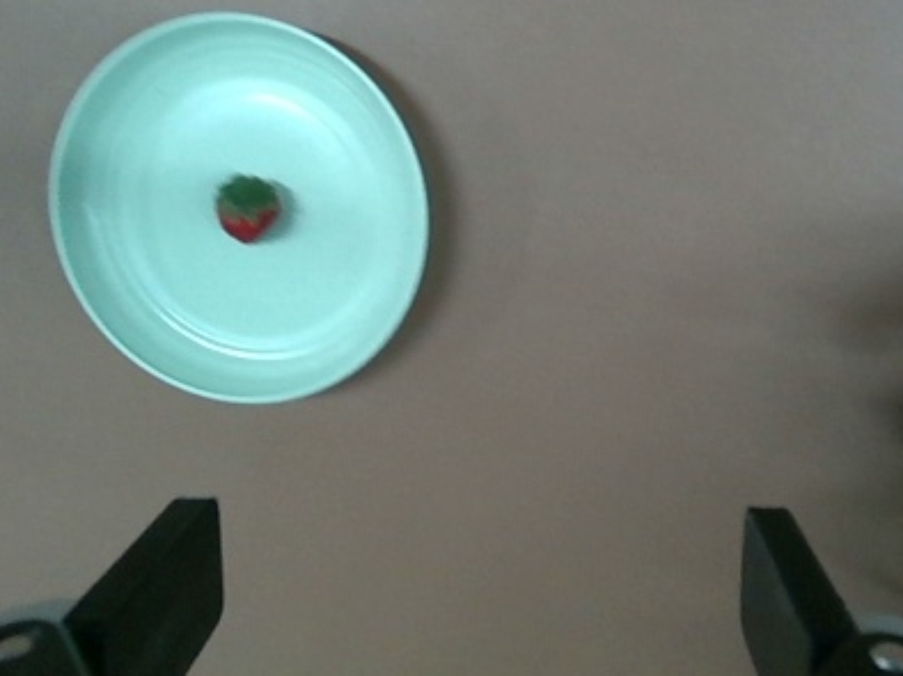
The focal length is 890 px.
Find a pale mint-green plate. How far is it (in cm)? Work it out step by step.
Pixel: (207, 97)
Edges: (239, 14), (239, 402)
Span in the image = 402 - 14 = 388 px
True span ≈ 19.9 cm
Distance = focal length * true span / span in the image = 890 * 19.9 / 388 = 45.6 cm
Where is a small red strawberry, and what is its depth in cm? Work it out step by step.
Pixel: (248, 205)
Edges: (224, 183), (269, 228)
Span in the image = sqrt((269 - 224)^2 + (228 - 183)^2) = 64 px
True span ≈ 3.2 cm
Distance = focal length * true span / span in the image = 890 * 3.2 / 64 = 44.5 cm
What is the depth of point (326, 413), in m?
0.49
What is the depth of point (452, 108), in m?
0.45
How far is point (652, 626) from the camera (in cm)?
48.6
